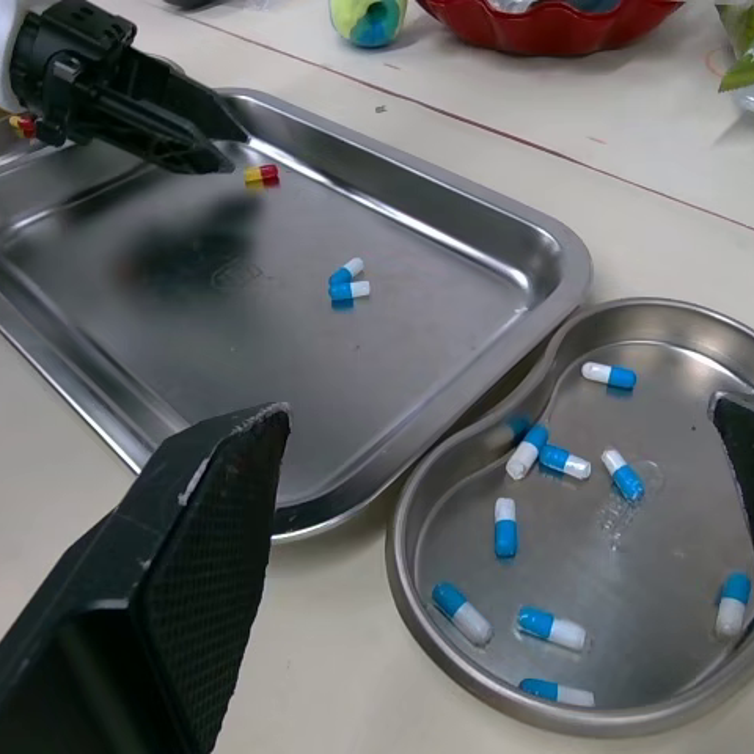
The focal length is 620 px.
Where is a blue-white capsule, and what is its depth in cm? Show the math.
Pixel: (558, 459)
Edge pixels: (540, 452), (589, 473)
Size in pixels = sqrt((589 - 540)^2 + (473 - 452)^2) = 53 px
Actual size ≈ 1.9 cm
Depth = focal length * actual size / size in pixels = 620 * 1.9 / 53 = 22.2 cm
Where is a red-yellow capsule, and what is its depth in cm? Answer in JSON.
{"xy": [258, 176], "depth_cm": 36.7}
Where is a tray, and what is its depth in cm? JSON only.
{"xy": [635, 572], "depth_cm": 20.0}
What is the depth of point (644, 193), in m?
0.348
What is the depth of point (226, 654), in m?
0.074
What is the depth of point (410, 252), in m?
0.319
